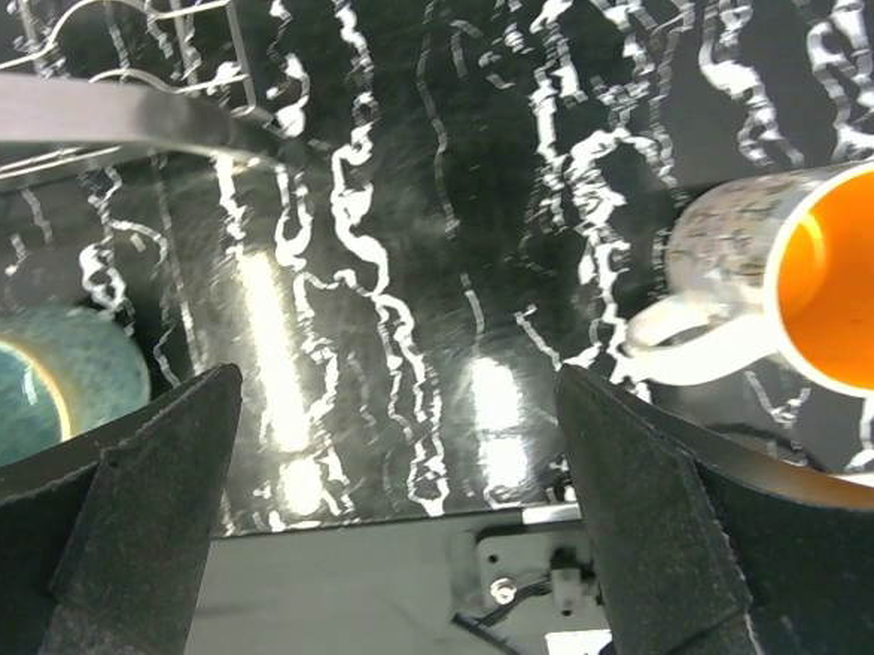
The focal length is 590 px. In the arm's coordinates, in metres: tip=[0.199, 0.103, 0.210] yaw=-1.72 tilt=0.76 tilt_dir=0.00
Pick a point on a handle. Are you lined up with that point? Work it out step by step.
Handle: at (740, 341)
Going straight down, the gripper lands at: (449, 296)
Gap right in the picture ≈ 0.121 m
Gap up in the picture ≈ -0.007 m
Picture right, in the arm's axes = (cos(yaw), sin(yaw)) = (cos(-1.72), sin(-1.72)) = (-0.149, -0.989)
Picture up, in the arm's axes = (-sin(yaw), cos(yaw)) = (0.989, -0.149)
Move = gap right · picture right + gap up · picture up = 0.121 · (-0.149, -0.989) + (-0.007) · (0.989, -0.149) = (-0.025, -0.119) m
Target = tip + move = (0.199, 0.103) + (-0.025, -0.119) = (0.174, -0.016) m
Distance to move = √((-0.025)² + (-0.119)²) = 0.122 m
Lined up (within 0.02 m)? 0.122 ≥ 0.02, so no
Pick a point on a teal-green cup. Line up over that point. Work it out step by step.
Teal-green cup: at (78, 358)
Going straight down, the gripper lands at: (449, 296)
Gap right in the picture ≈ -0.191 m
Gap up in the picture ≈ -0.026 m
Picture right, in the arm's axes = (cos(yaw), sin(yaw)) = (cos(-1.72), sin(-1.72)) = (-0.149, -0.989)
Picture up, in the arm's axes = (-sin(yaw), cos(yaw)) = (0.989, -0.149)
Move = gap right · picture right + gap up · picture up = -0.191 · (-0.149, -0.989) + (-0.026) · (0.989, -0.149) = (0.003, 0.193) m
Target = tip + move = (0.199, 0.103) + (0.003, 0.193) = (0.202, 0.296) m
Distance to move = √(0.003² + 0.193²) = 0.193 m
Lined up before the move (within 0.02 m)? 0.193 ≥ 0.02, so no
